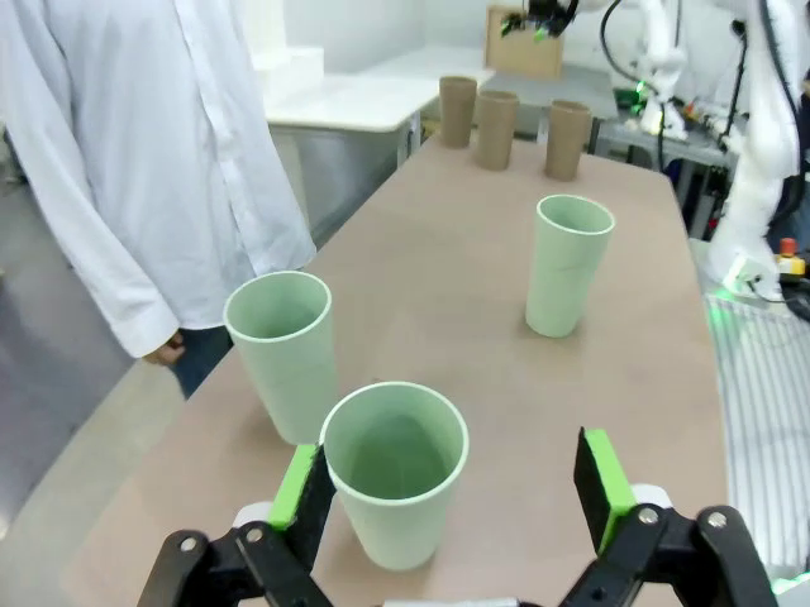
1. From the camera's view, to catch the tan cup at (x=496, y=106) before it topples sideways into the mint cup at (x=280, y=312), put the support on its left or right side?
Left.
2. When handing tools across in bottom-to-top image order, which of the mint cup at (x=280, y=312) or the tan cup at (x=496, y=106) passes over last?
The tan cup.
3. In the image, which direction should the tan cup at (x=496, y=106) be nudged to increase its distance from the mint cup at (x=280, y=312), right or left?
Right.
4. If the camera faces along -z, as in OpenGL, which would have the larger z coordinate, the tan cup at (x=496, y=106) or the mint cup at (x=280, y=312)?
The mint cup.
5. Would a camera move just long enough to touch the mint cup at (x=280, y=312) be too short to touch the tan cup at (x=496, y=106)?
Yes.
